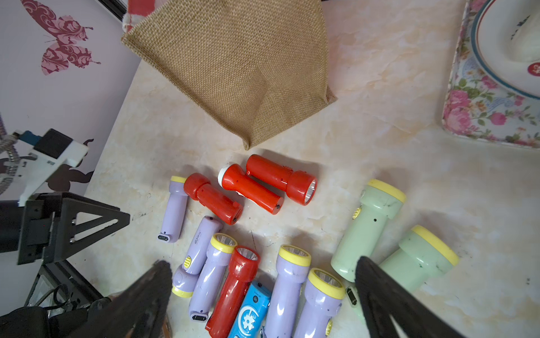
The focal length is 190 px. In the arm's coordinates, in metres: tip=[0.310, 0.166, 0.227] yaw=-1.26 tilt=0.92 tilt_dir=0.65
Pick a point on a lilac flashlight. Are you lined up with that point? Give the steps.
Lilac flashlight: at (325, 289)
Spot straight below the gripper: (322, 253)
Error right in the picture ≈ 0.005 m
Error up in the picture ≈ -0.036 m
Picture right, in the arm's axes = (cos(yaw), sin(yaw)) = (cos(-1.26), sin(-1.26)) = (0.306, -0.952)
Picture up, in the arm's axes = (-sin(yaw), cos(yaw)) = (0.952, 0.306)
Move = error right × picture right + error up × picture up = 0.005 × (0.306, -0.952) + (-0.036) × (0.952, 0.306) = (-0.033, -0.016) m
New position = tip + move = (0.310, 0.166) + (-0.033, -0.016) = (0.277, 0.150) m
Distance to move = √((-0.033)² + (-0.016)²) = 0.037 m
Lined up (within 0.02 m)? 0.037 ≥ 0.02, so no
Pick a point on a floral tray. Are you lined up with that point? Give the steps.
Floral tray: at (486, 113)
Spot straight below the gripper: (322, 253)
Error right in the picture ≈ 0.227 m
Error up in the picture ≈ 0.160 m
Picture right, in the arm's axes = (cos(yaw), sin(yaw)) = (cos(-1.26), sin(-1.26)) = (0.306, -0.952)
Picture up, in the arm's axes = (-sin(yaw), cos(yaw)) = (0.952, 0.306)
Move = error right × picture right + error up × picture up = 0.227 × (0.306, -0.952) + 0.160 × (0.952, 0.306) = (0.222, -0.167) m
New position = tip + move = (0.310, 0.166) + (0.222, -0.167) = (0.532, -0.001) m
Distance to move = √(0.222² + (-0.167)²) = 0.278 m
Lined up (within 0.02 m)? 0.278 ≥ 0.02, so no
